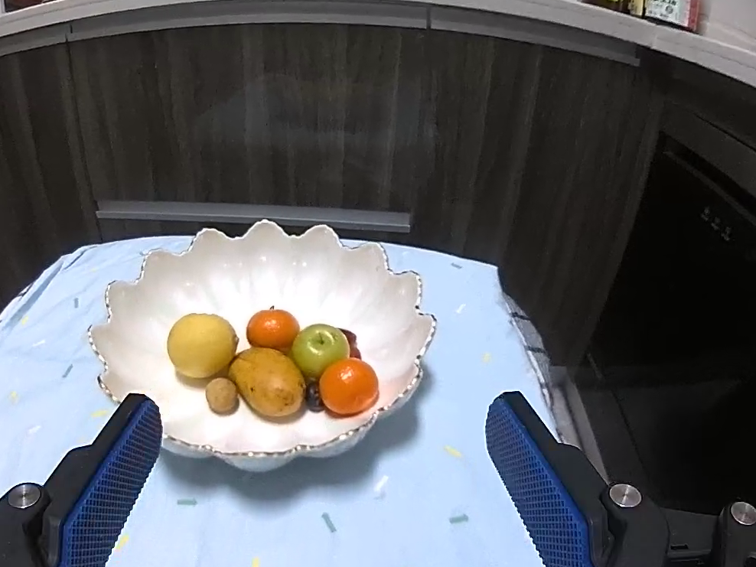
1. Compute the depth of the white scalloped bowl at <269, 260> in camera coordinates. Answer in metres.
0.491 metres
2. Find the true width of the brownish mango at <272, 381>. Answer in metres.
0.049 metres
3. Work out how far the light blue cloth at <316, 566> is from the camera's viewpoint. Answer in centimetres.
26.1 centimetres
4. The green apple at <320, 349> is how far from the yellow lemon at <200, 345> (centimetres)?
9.6 centimetres
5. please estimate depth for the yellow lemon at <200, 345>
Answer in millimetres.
368 millimetres
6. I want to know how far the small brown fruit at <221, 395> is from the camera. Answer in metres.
0.356 metres
